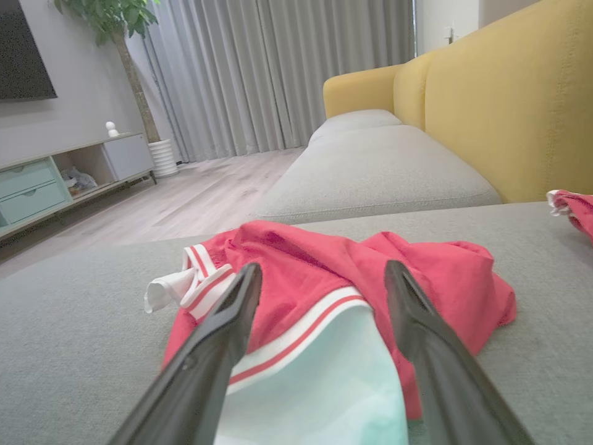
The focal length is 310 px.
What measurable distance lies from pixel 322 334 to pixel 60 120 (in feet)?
10.64

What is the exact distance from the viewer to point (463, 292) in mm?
195

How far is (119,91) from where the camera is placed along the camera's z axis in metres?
3.25

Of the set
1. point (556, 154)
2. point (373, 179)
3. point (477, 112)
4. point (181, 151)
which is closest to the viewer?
point (556, 154)

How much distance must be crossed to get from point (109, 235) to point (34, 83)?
4.720 ft

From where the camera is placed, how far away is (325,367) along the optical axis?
0.17 meters

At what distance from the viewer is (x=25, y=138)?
7.642ft

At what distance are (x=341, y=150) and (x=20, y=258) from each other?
1959mm

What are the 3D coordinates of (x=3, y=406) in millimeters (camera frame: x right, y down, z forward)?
(-244, 153, 245)

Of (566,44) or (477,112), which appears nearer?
(566,44)

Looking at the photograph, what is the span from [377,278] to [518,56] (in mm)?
632

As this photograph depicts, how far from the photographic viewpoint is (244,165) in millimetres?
3216

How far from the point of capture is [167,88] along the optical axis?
3849 millimetres

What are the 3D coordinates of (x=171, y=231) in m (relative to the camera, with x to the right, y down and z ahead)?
(-0.700, 0.054, 1.764)

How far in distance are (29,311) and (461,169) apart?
0.82 metres

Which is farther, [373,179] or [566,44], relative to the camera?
[373,179]

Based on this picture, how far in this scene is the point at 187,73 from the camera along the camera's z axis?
3.74 m

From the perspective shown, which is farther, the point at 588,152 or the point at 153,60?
the point at 153,60

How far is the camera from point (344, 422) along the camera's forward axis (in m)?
0.15

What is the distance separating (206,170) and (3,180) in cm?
173.8

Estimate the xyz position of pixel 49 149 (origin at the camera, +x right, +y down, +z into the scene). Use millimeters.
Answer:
(-1920, -566, 2499)

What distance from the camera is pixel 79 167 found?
8.693 feet

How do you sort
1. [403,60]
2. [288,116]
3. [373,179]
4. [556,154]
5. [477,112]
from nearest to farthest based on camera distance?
[556,154] → [373,179] → [477,112] → [403,60] → [288,116]
